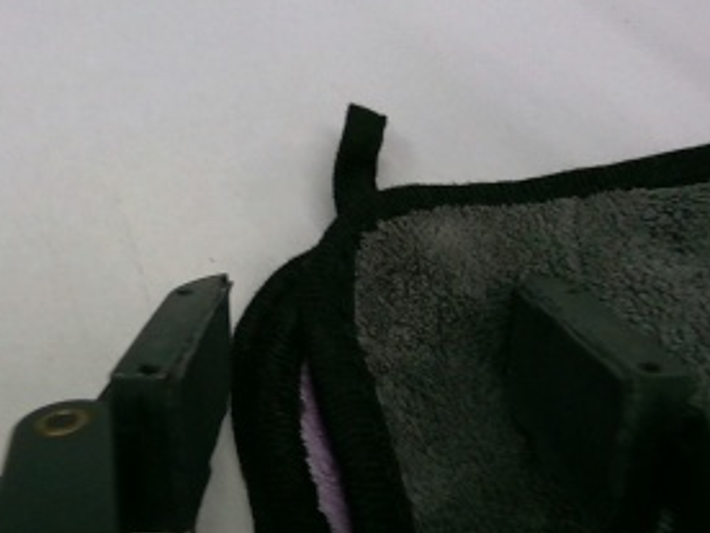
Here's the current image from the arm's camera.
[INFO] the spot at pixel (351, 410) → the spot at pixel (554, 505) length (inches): 1.3
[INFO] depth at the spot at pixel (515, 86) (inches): 6.2
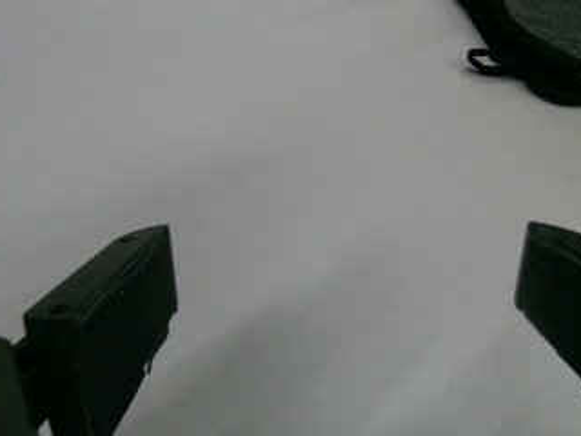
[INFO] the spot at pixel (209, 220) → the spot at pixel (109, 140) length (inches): 2.6
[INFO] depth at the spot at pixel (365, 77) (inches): 9.2
